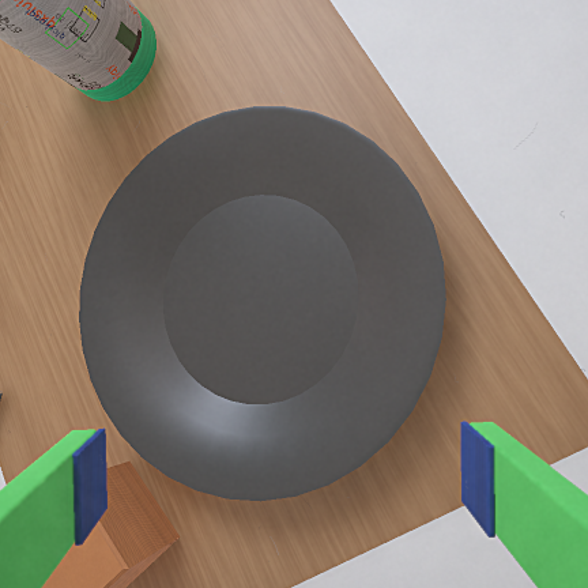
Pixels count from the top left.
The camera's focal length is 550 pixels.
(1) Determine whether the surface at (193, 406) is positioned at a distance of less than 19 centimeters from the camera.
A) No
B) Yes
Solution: A
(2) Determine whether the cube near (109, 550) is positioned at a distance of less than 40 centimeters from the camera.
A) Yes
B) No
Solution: A
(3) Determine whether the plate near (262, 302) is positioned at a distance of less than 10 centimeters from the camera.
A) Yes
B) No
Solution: B
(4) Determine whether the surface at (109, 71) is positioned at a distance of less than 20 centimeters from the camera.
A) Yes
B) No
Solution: B
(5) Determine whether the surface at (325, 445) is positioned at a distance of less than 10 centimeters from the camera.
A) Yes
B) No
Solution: B
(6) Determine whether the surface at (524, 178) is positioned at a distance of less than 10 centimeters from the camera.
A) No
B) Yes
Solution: A
